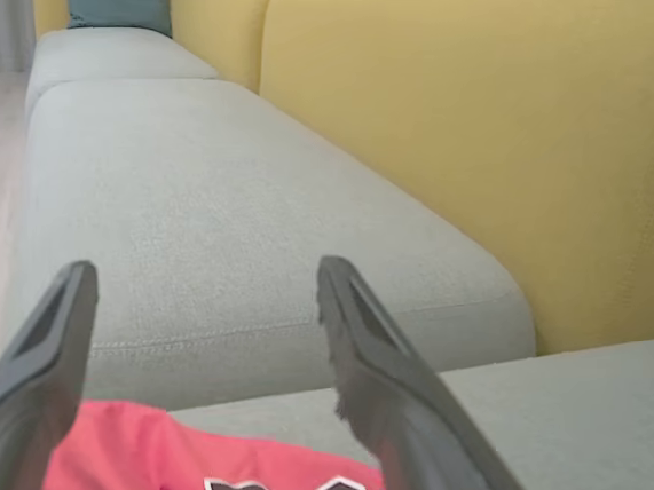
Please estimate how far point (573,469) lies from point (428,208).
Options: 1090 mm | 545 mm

545 mm

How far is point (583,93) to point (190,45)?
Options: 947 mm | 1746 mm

1746 mm

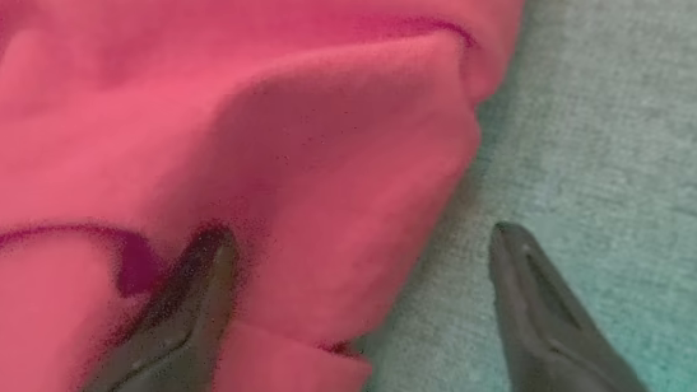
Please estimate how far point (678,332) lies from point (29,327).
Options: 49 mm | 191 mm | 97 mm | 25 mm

97 mm

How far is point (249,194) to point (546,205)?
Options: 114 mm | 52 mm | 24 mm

52 mm

